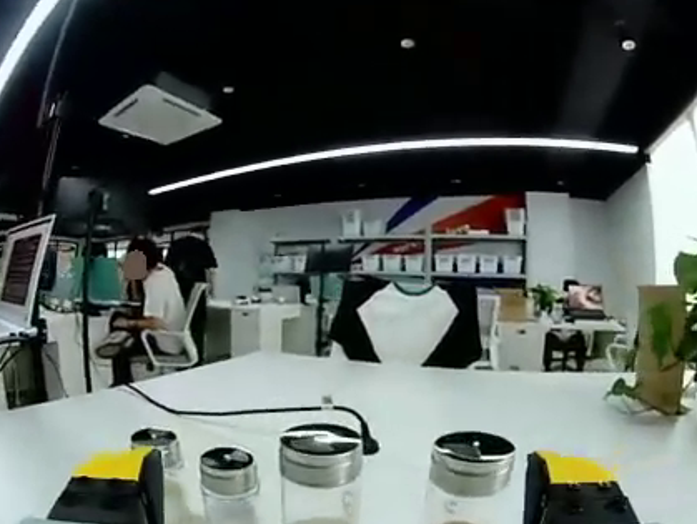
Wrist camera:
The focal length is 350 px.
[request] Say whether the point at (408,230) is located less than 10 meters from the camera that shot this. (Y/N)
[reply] Y
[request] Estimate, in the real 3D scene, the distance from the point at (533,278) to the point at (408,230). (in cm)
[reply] 189.1 centimeters
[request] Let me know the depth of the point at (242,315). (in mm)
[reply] 3340 millimeters
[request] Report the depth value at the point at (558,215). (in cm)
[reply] 429.4 centimeters
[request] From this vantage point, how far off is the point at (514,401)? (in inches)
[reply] 23.6 inches
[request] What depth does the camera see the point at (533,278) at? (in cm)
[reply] 428.1 centimeters
